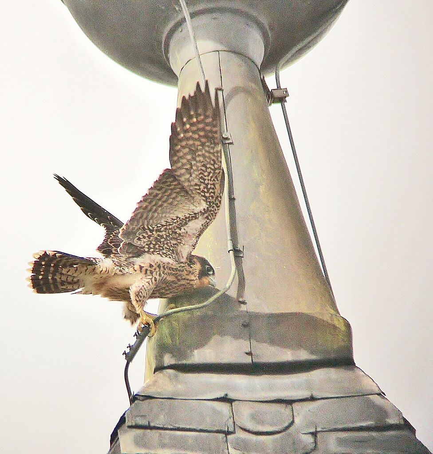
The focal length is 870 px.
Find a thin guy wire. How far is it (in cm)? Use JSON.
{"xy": [302, 182], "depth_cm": 219.3}
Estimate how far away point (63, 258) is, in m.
1.712
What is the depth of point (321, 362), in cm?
179.6
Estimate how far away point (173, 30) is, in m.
2.175
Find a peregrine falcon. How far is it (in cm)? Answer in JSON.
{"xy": [150, 225], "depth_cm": 179.4}
